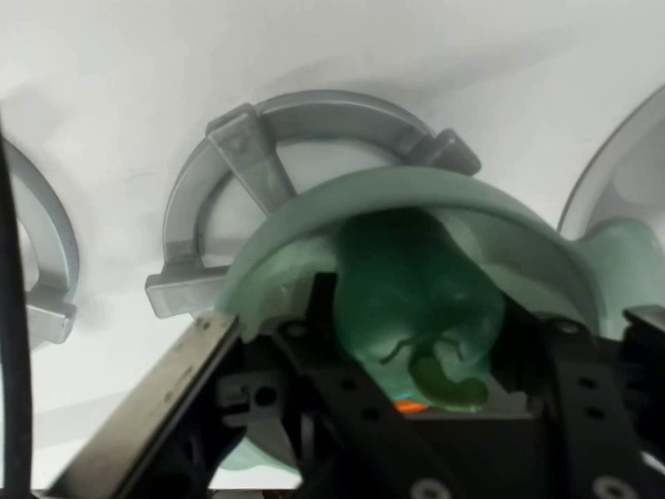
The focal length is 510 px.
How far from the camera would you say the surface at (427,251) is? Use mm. 137 millimetres.
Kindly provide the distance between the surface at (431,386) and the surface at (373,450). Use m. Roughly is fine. 0.05 metres.
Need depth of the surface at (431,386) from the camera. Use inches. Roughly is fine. 5 inches.
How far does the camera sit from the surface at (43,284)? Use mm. 217 millimetres.
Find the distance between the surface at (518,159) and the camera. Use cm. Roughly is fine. 21 centimetres.
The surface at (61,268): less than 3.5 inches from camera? No.
